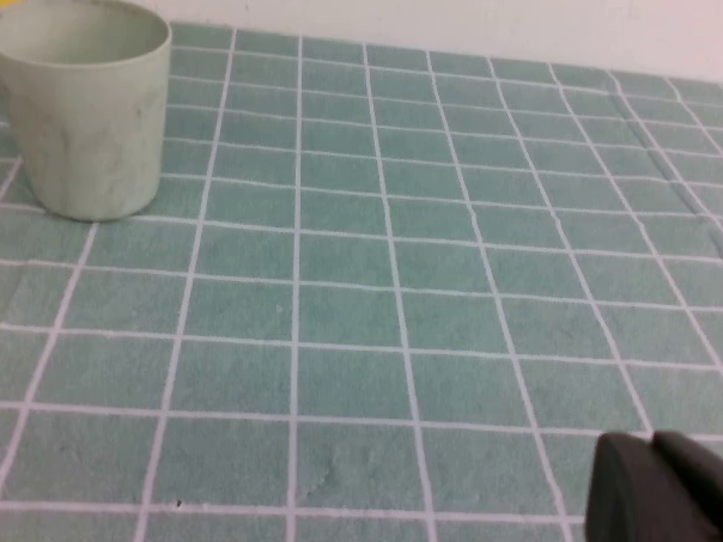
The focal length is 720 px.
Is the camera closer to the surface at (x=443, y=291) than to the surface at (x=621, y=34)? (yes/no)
Yes

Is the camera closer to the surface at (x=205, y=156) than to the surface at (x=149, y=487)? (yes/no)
No

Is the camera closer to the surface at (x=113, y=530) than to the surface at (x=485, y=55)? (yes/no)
Yes

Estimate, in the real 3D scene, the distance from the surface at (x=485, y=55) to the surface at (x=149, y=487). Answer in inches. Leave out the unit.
18.1

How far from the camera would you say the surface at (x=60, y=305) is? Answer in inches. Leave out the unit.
12.2

